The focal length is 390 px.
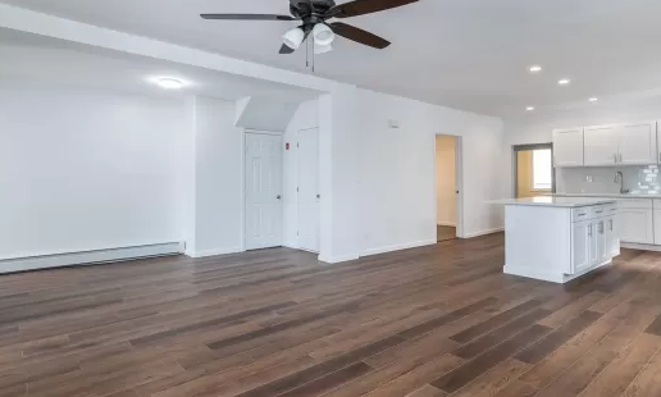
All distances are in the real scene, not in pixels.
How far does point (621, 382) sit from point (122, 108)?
6.69 m

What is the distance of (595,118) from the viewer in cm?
716

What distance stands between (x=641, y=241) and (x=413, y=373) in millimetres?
5852

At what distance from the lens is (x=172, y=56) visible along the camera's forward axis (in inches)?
167

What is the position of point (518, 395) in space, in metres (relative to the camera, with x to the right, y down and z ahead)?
(1.04, 1.08, 2.09)

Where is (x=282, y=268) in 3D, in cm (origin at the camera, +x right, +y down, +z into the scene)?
(-62, 94, 543)

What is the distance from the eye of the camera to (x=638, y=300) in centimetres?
358

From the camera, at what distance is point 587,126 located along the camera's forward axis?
7.08m

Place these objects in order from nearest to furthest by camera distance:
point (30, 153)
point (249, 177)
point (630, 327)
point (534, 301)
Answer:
point (630, 327), point (534, 301), point (30, 153), point (249, 177)

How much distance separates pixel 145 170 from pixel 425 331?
5136 mm

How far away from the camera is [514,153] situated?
857 cm

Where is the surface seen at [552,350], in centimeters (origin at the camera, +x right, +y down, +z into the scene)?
(155, 105, 261)

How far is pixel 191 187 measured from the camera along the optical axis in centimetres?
628

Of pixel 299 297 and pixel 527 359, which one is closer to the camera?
pixel 527 359

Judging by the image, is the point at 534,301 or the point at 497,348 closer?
the point at 497,348

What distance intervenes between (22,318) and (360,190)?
412 cm

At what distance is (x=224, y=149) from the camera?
21.2ft

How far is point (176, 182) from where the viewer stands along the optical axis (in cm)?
663

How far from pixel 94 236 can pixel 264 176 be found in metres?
2.63

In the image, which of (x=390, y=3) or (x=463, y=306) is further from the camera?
(x=463, y=306)

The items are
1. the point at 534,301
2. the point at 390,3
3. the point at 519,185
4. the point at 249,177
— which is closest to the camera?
the point at 390,3

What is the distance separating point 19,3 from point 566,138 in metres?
7.94

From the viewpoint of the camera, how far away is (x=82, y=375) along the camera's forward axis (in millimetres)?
2595
